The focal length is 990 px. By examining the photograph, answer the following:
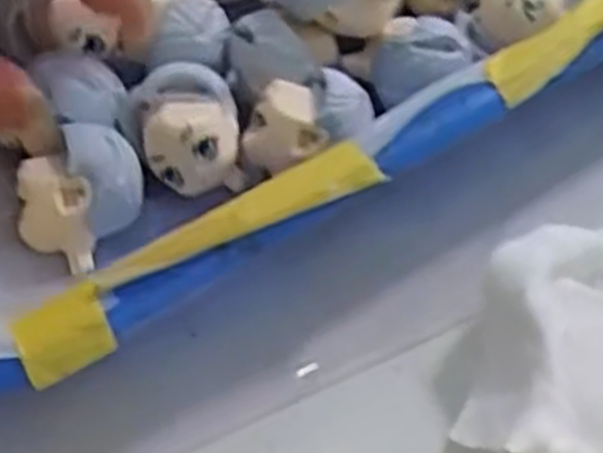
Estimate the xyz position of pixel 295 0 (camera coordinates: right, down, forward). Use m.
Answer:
(-0.001, -0.050, 0.221)

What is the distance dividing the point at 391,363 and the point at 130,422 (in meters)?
0.053

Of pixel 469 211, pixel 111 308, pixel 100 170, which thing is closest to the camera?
pixel 111 308

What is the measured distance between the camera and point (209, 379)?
0.648 feet

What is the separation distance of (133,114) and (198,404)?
64 mm

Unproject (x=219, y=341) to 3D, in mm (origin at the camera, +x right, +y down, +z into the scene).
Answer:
(-16, 22, 194)

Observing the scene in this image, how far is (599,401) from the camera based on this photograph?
0.604ft

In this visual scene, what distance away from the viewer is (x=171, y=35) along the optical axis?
0.224m

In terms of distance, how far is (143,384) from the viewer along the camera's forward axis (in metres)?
0.190

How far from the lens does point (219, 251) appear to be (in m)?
0.186

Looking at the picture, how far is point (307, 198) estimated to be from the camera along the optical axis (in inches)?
7.45

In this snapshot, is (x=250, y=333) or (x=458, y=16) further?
(x=458, y=16)

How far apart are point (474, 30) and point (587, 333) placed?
0.086 m

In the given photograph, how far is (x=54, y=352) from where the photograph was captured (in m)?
0.176

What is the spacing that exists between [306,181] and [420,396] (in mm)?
50

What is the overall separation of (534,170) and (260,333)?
0.078 metres

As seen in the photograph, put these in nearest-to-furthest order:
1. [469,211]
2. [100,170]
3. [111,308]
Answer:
[111,308] → [100,170] → [469,211]

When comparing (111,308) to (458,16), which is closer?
(111,308)

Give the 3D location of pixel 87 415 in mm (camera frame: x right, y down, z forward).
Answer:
(-39, 35, 187)

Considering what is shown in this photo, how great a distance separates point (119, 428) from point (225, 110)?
0.233ft

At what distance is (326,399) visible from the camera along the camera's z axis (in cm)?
20.1

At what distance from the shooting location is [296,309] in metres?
0.203

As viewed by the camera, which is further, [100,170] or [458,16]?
[458,16]
